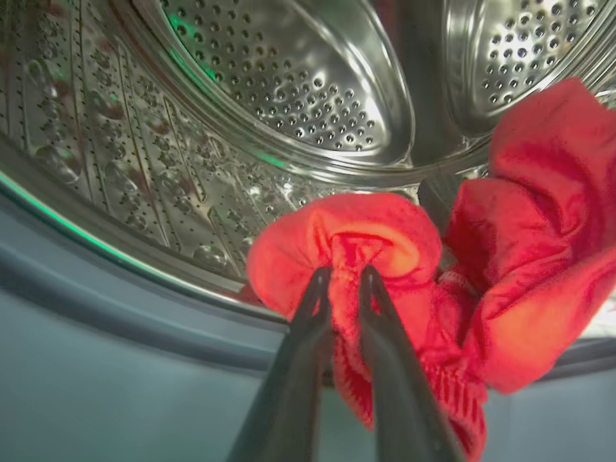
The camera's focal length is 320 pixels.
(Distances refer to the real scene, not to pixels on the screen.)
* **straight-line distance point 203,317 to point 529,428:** 16 centimeters
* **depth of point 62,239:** 14 centimeters
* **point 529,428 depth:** 12 centimeters
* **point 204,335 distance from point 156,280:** 4 centimeters
